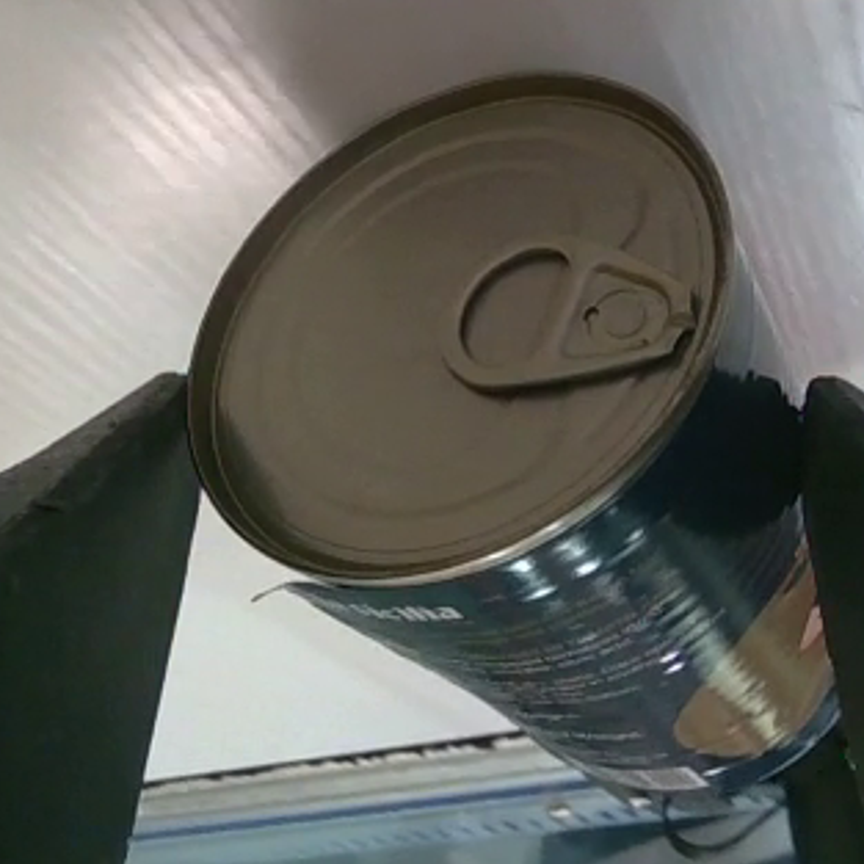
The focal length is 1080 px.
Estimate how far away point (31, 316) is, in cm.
19.6
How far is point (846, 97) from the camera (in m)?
0.159
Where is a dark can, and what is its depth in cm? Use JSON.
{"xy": [492, 409], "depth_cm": 11.8}
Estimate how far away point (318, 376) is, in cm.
13.0
